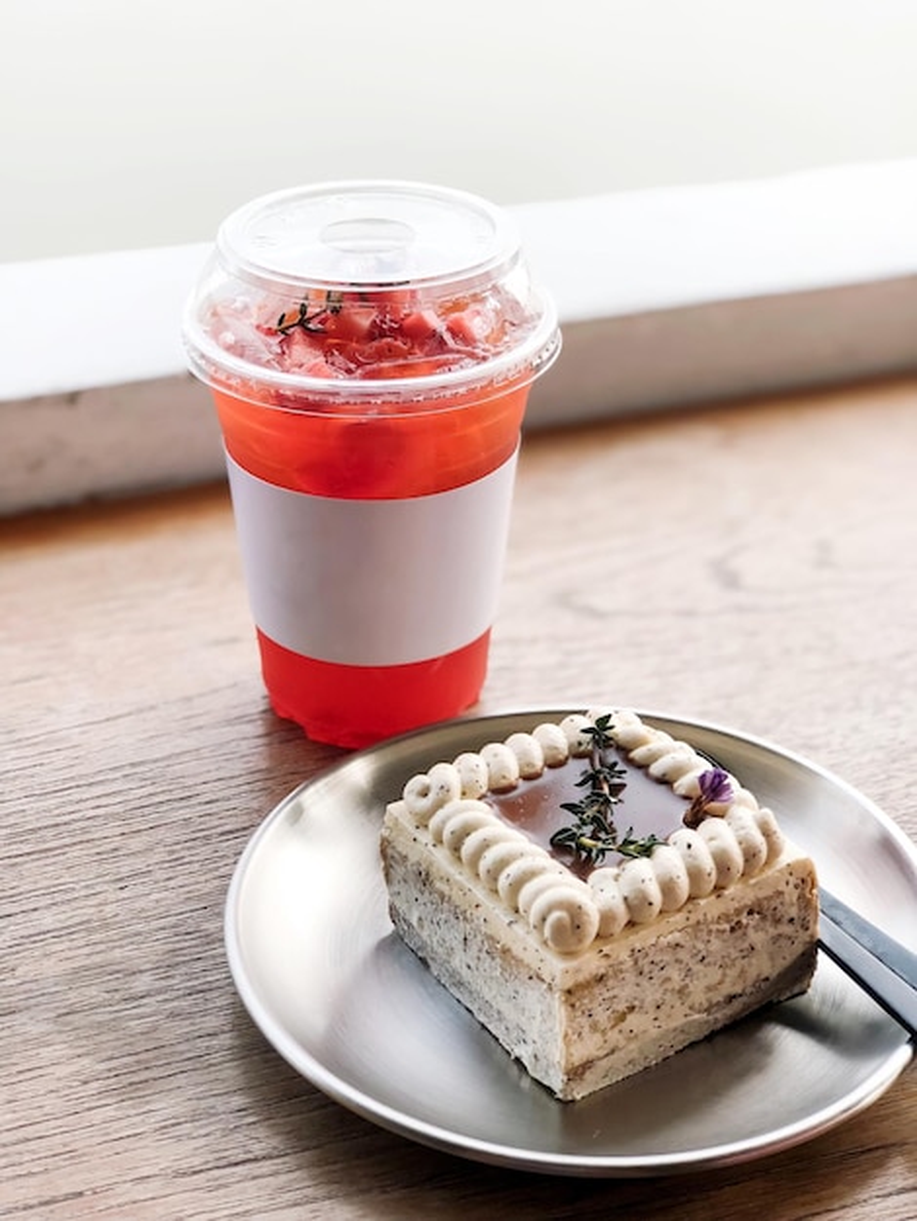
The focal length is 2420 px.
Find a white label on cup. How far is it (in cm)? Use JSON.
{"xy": [373, 568], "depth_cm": 64.4}
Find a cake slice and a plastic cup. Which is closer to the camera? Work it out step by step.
Cake slice: pixel (599, 896), depth ~ 54.2 cm
Plastic cup: pixel (371, 439), depth ~ 62.2 cm
Comparison: 54.2 < 62.2
Closer to the camera: cake slice
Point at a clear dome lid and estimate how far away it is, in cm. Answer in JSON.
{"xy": [367, 295], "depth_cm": 61.7}
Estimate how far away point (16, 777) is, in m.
0.664
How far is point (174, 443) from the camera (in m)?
0.823
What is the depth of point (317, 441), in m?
0.624
